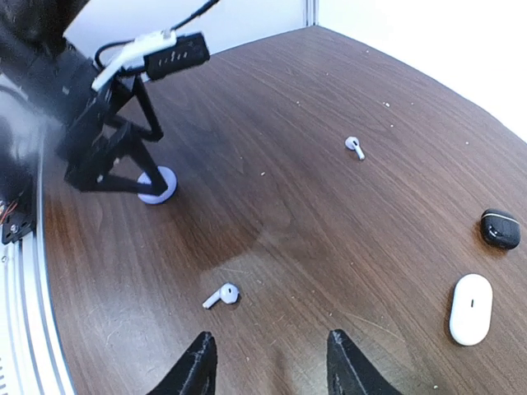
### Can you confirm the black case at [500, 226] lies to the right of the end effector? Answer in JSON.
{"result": true}

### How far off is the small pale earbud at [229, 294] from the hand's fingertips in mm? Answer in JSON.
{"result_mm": 144}

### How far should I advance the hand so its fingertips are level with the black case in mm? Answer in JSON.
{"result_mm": 133}

